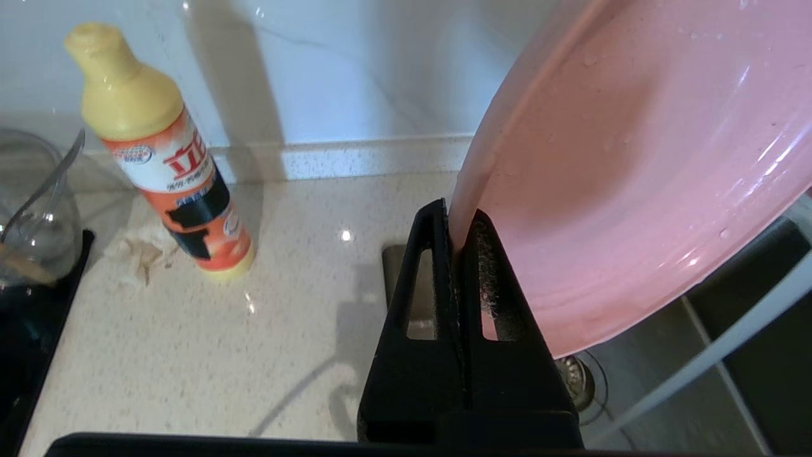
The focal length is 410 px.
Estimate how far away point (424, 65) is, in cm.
41.4
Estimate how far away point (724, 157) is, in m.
0.187
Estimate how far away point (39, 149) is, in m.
0.396
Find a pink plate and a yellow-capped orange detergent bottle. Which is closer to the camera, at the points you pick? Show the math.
Pink plate: pixel (634, 165), depth ~ 17.6 cm
Yellow-capped orange detergent bottle: pixel (158, 145), depth ~ 27.8 cm
Comparison: 17.6 < 27.8
Closer: pink plate
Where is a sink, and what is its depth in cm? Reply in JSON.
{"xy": [736, 380], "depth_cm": 55.8}
